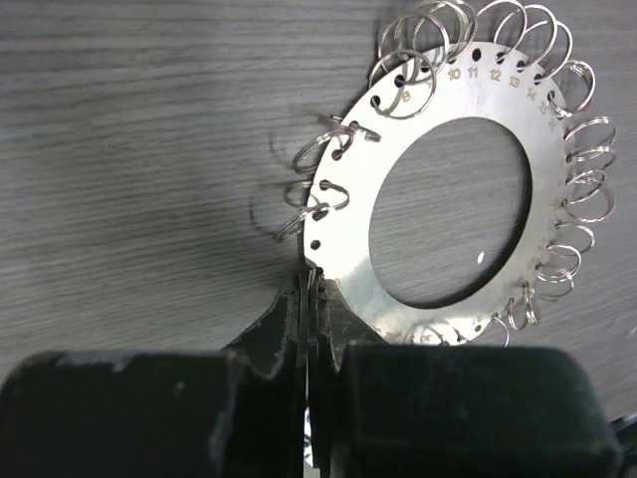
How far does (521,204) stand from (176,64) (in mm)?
162

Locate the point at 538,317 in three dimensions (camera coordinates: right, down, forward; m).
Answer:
(0.127, 0.044, 0.224)

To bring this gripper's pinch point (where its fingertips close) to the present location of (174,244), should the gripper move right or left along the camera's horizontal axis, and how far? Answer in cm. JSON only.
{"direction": "left", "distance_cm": 4.5}

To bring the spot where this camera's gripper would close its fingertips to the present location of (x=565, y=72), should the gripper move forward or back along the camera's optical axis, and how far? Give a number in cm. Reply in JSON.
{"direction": "forward", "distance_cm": 2.1}

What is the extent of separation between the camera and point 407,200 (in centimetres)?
16.0

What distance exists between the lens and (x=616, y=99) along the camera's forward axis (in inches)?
7.45

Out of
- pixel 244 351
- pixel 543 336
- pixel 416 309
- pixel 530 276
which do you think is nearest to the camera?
pixel 244 351

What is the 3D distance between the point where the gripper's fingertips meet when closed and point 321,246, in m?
0.02

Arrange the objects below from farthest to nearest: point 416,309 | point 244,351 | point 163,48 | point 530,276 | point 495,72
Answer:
point 530,276 > point 416,309 > point 495,72 > point 163,48 > point 244,351

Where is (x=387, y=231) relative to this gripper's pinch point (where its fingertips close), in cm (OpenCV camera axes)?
(3.2, -2.2, 1.3)

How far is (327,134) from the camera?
0.448 ft

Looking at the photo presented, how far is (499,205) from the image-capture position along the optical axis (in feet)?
0.60

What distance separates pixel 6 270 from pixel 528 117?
0.20 m

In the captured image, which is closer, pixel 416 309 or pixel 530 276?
pixel 416 309

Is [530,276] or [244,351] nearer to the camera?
[244,351]

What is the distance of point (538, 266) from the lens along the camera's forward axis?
8.02 inches

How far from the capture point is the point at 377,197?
0.506ft

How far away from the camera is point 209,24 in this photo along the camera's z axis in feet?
0.36

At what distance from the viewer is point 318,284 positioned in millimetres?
135

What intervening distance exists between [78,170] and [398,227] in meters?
0.12

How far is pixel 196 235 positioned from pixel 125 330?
41mm

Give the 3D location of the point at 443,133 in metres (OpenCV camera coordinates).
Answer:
(0.050, -0.043, 0.156)

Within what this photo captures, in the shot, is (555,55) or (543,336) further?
(543,336)

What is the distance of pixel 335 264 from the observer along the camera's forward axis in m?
0.15

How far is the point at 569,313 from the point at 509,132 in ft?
0.45

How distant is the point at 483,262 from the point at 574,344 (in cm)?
12.3

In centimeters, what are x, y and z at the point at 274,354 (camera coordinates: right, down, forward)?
(-0.9, 2.3, 7.9)
